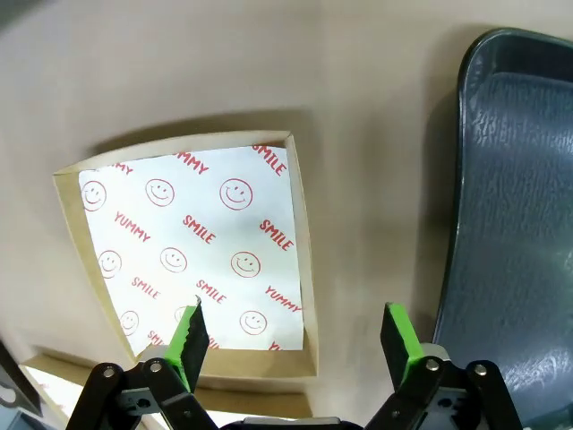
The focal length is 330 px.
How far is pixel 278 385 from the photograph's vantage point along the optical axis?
9.17 inches

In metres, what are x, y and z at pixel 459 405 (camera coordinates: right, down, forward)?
(0.054, 0.058, 0.082)

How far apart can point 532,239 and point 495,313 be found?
5.7 cm

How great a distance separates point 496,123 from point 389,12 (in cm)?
7.5

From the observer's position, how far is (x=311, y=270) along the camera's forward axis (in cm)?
17.3

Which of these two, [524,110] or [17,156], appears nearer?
[524,110]

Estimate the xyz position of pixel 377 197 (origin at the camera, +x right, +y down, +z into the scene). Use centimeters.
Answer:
(4.4, -1.3, 16.2)

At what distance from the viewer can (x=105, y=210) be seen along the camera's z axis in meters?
0.173

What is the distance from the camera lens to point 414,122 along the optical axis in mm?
143

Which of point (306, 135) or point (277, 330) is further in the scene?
point (277, 330)

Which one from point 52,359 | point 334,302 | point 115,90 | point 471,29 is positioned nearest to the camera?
point 471,29

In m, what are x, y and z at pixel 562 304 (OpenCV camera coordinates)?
(0.201, 0.060, 0.175)

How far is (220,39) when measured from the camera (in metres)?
0.134

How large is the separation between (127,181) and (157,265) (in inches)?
2.20

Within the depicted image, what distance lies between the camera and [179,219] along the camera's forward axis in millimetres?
176

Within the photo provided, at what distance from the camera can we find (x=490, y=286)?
0.173 m

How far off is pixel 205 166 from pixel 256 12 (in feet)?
0.263

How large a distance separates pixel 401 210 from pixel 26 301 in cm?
33.0

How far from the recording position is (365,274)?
7.16 inches

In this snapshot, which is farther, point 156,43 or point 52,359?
point 52,359

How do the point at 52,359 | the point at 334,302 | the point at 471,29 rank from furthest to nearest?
1. the point at 52,359
2. the point at 334,302
3. the point at 471,29

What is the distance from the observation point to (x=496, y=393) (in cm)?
7.1

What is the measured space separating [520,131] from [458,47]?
0.054 m
